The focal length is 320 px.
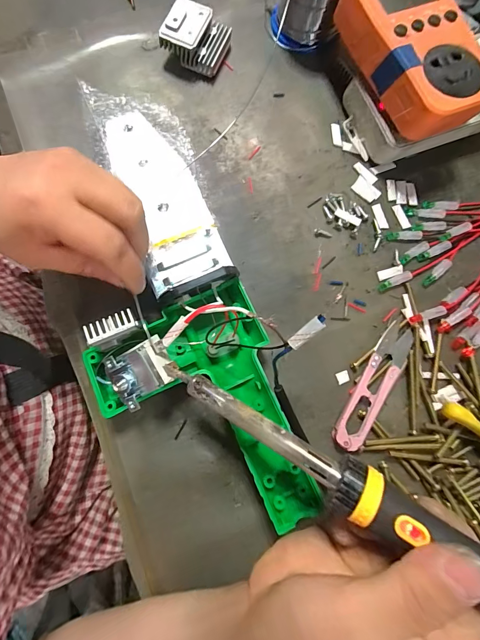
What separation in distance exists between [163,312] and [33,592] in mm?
299

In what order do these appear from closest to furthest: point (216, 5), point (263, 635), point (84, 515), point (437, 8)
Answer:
point (263, 635) < point (437, 8) < point (216, 5) < point (84, 515)

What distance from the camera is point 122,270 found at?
17.4 centimetres

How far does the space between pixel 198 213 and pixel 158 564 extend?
23.6 centimetres

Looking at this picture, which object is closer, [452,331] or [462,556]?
[462,556]

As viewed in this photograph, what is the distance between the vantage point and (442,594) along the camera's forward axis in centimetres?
14.8

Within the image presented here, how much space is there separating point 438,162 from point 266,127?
15.1 centimetres

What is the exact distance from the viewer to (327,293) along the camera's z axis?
0.856ft

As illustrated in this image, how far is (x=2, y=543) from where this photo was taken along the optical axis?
18.2cm

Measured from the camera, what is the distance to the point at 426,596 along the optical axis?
0.148m

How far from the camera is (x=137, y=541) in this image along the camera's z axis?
0.777 ft

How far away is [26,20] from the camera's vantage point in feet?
0.772

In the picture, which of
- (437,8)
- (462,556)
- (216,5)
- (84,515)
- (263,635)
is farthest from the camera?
(84,515)

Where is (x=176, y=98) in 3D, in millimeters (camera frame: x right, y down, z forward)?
(-56, -194, 251)

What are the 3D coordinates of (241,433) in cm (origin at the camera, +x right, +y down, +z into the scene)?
(-0.2, 6.8, 21.8)

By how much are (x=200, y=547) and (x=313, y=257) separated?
21.8 cm

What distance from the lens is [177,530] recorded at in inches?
9.32

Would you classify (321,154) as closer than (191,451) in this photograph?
No

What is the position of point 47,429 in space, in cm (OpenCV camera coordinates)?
(-16.1, 8.7, 26.6)

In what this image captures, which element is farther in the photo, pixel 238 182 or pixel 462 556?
pixel 238 182

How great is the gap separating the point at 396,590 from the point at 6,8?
19.14 inches

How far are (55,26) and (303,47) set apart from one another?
0.740ft

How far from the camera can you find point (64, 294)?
25.2cm
